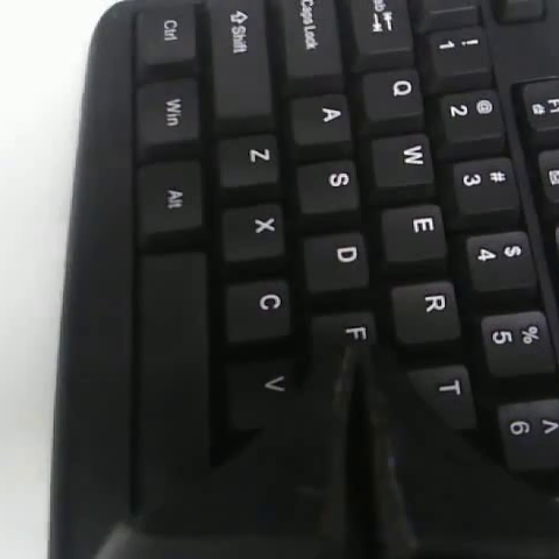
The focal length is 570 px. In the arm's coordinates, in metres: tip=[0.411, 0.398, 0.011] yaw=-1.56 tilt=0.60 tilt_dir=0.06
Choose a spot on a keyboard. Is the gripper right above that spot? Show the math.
Keyboard: at (327, 175)
Spot straight below the gripper: (357, 416)
Error right in the picture ≈ -0.007 m
Error up in the picture ≈ 0.057 m
Picture right, in the arm's axes = (cos(yaw), sin(yaw)) = (cos(-1.56), sin(-1.56)) = (0.011, -1.000)
Picture up, in the arm's axes = (-sin(yaw), cos(yaw)) = (1.000, 0.011)
Move = error right × picture right + error up × picture up = -0.007 × (0.011, -1.000) + 0.057 × (1.000, 0.011) = (0.057, 0.008) m
Goal = tip + move = (0.411, 0.398) + (0.057, 0.008) = (0.468, 0.406) m
Distance to move = √(0.057² + 0.008²) = 0.058 m
Lined up (within 0.02 m)? 0.058 ≥ 0.02, so no
